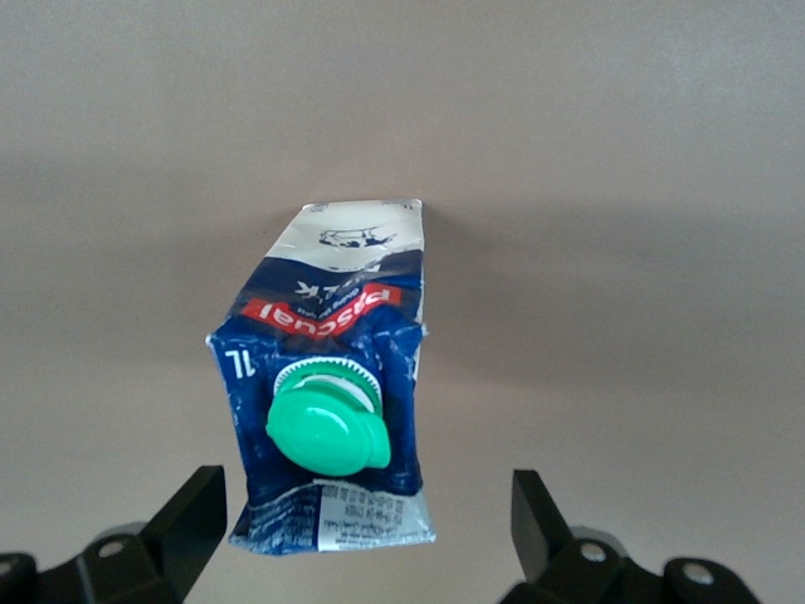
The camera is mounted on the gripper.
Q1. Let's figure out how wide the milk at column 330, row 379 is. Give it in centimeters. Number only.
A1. 5

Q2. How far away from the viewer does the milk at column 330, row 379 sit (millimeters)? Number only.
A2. 129

